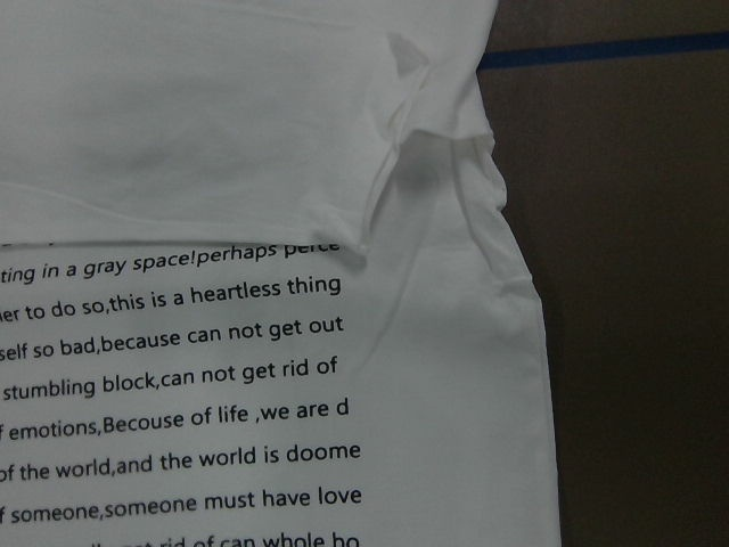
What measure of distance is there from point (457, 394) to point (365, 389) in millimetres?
48

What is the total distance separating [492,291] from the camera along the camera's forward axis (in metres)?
0.276

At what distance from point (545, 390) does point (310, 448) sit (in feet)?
0.411

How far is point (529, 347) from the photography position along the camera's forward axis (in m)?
0.272

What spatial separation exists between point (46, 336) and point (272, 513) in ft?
0.520

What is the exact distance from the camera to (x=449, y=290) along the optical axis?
28.0cm

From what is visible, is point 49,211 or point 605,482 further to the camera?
point 49,211

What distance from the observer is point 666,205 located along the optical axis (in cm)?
28.0

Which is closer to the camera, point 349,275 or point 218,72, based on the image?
point 349,275

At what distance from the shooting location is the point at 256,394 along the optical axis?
0.926 feet

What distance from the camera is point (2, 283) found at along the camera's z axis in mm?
298

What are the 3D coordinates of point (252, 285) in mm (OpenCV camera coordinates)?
(-61, 7, 285)

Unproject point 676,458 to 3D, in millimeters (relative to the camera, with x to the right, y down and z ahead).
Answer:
(155, 94, 263)

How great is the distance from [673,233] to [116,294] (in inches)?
11.90

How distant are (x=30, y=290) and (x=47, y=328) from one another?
0.025 m

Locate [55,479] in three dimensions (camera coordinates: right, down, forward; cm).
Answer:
(-16.6, 11.1, 28.1)

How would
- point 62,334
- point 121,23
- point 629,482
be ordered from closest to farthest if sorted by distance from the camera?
point 629,482, point 62,334, point 121,23

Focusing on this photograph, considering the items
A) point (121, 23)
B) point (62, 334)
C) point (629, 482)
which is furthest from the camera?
point (121, 23)

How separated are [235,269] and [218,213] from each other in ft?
0.109

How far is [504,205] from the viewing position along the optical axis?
28.2 centimetres

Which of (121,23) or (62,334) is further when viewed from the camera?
(121,23)

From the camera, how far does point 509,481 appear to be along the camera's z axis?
26.7 cm

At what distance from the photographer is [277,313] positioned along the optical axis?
0.931ft
